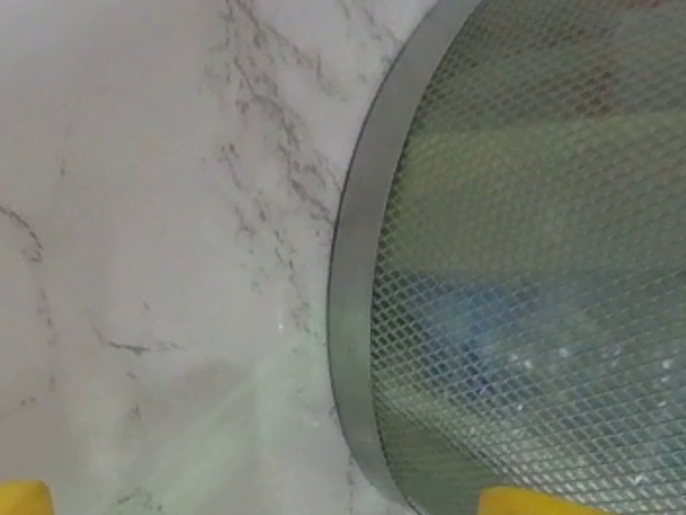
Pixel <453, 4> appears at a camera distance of 24.2 centimeters.
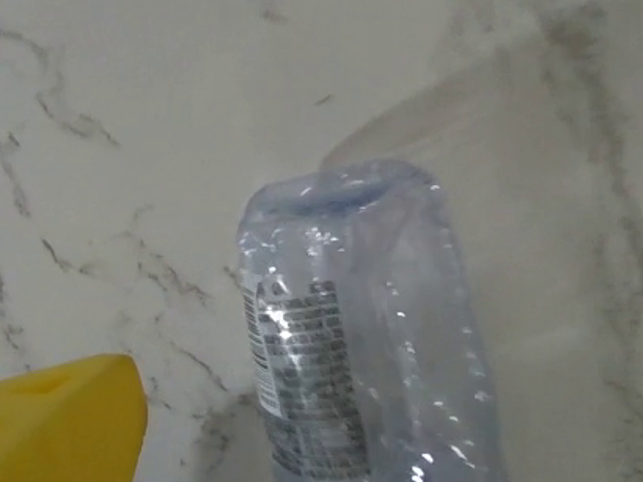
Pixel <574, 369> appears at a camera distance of 20.5 centimeters.
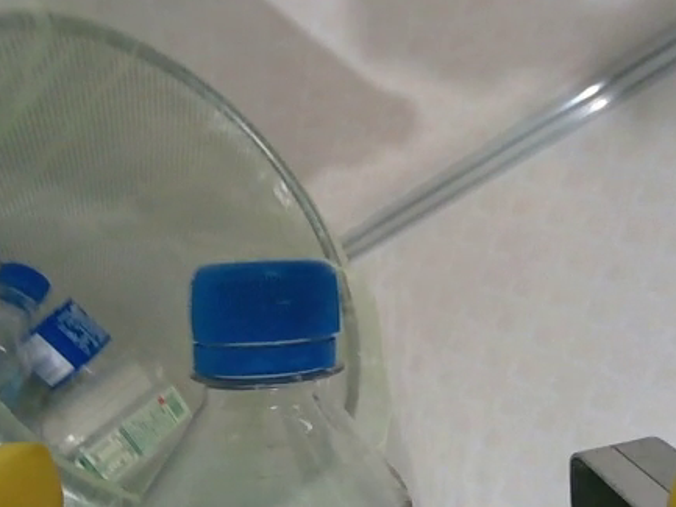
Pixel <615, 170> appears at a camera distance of 74.5 centimeters.
